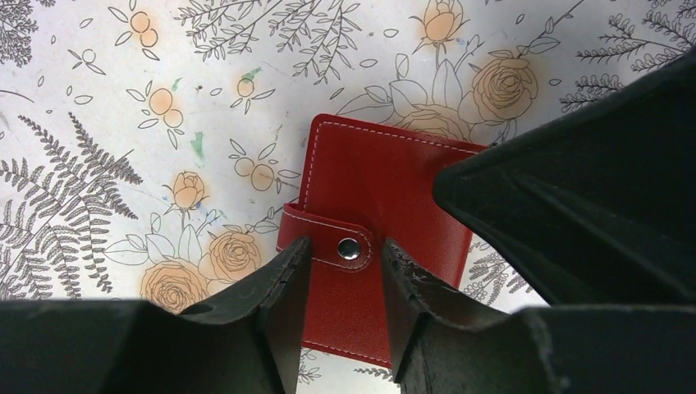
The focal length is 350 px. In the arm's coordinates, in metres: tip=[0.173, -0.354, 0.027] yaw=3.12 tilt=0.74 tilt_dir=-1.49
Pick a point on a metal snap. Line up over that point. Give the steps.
Metal snap: at (349, 246)
Where the gripper would land: (344, 245)
Error right in the image ~ 0.003 m
Error up in the image ~ 0.000 m
Image right, in the arm's axes = (cos(yaw), sin(yaw)) = (cos(3.12), sin(3.12)) = (-1.000, 0.022)
Image up, in the arm's axes = (-sin(yaw), cos(yaw)) = (-0.022, -1.000)
Move = error right * image right + error up * image up = 0.003 * (-1.000, 0.022) + 0.000 * (-0.022, -1.000) = (-0.003, 0.000) m
Goal = tip + move = (0.173, -0.354) + (-0.003, 0.000) = (0.170, -0.354) m
Length of the move = sqrt((-0.003)**2 + 0.000**2) = 0.003 m
Lined up before the move (within 0.02 m)? 0.003 < 0.02, so yes
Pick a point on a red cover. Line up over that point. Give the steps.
Red cover: at (373, 163)
Where the gripper would land: (344, 245)
Error right in the image ~ 0.012 m
Error up in the image ~ 0.034 m
Image right, in the arm's axes = (cos(yaw), sin(yaw)) = (cos(3.12), sin(3.12)) = (-1.000, 0.022)
Image up, in the arm's axes = (-sin(yaw), cos(yaw)) = (-0.022, -1.000)
Move = error right * image right + error up * image up = 0.012 * (-1.000, 0.022) + 0.034 * (-0.022, -1.000) = (-0.013, -0.034) m
Goal = tip + move = (0.173, -0.354) + (-0.013, -0.034) = (0.160, -0.388) m
Length of the move = sqrt((-0.013)**2 + (-0.034)**2) = 0.036 m
Lined up before the move (within 0.02 m)? 0.036 >= 0.02, so no
